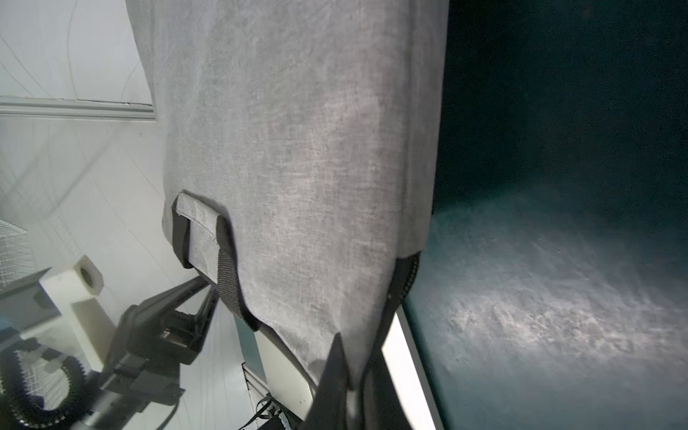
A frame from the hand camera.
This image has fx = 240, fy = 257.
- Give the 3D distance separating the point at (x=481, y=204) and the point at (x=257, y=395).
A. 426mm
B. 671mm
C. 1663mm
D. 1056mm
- B
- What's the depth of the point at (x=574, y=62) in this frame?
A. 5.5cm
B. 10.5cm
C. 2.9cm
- B
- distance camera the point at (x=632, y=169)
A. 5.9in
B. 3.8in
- B
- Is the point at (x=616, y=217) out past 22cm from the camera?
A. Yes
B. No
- B
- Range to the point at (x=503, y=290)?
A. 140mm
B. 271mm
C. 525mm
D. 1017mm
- A
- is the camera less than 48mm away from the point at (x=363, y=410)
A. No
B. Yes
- A
